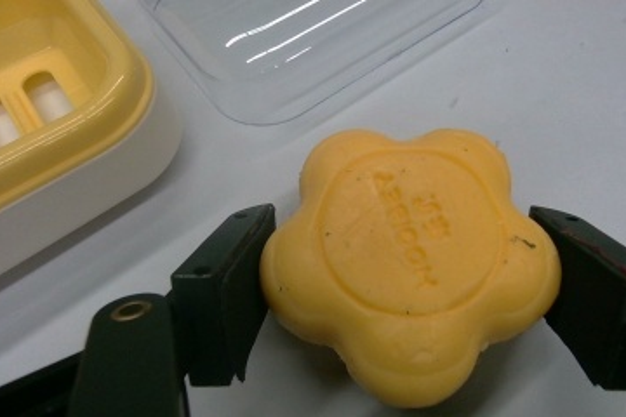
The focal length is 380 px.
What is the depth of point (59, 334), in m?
0.10
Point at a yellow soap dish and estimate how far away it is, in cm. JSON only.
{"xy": [87, 131], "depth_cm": 9.0}
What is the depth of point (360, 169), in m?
0.07
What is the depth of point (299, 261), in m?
0.07
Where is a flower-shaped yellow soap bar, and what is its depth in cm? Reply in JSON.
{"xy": [411, 268], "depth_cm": 6.5}
